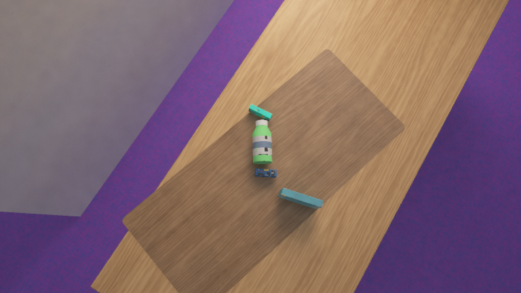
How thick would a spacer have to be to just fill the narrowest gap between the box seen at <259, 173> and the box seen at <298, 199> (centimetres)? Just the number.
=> 3
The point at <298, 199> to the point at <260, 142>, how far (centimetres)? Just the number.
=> 16
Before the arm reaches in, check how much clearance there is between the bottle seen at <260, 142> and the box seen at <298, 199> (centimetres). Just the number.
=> 7
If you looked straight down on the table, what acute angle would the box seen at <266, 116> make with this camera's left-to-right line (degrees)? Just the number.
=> 26
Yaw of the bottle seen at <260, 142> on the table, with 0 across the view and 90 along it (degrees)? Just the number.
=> 88
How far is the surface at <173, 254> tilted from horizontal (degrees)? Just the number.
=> 0
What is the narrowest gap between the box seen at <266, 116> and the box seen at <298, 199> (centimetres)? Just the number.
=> 18
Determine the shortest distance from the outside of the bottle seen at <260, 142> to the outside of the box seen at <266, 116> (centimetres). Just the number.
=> 1
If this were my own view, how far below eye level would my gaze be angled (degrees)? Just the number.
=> 77
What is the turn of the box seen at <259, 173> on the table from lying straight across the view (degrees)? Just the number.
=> 3
